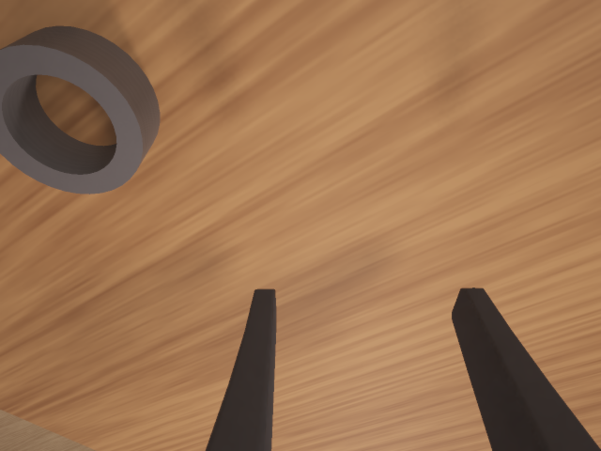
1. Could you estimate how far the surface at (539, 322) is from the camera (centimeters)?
Approximately 20.7 cm.
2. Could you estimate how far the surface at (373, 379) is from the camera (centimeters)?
Approximately 24.4 cm.
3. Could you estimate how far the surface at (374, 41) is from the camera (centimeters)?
Approximately 12.2 cm.
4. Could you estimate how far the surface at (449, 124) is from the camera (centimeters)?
Approximately 13.9 cm.
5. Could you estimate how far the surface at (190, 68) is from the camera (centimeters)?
Approximately 12.8 cm.
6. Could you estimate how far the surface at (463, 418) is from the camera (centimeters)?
Approximately 27.4 cm.
